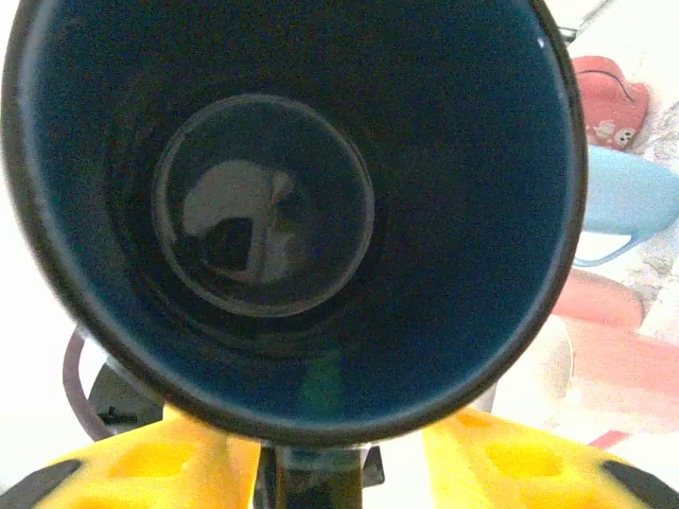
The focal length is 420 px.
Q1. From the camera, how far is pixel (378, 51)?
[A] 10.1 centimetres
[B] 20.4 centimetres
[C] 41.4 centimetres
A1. [A] 10.1 centimetres

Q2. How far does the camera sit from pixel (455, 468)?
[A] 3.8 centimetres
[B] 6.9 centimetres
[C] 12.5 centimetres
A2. [B] 6.9 centimetres

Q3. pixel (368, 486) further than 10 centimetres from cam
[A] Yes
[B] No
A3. [A] Yes

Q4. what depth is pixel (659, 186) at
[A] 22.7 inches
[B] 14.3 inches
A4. [B] 14.3 inches

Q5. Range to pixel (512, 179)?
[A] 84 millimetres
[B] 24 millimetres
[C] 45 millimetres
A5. [A] 84 millimetres

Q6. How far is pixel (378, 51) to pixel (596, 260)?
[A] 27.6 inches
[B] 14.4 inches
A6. [B] 14.4 inches

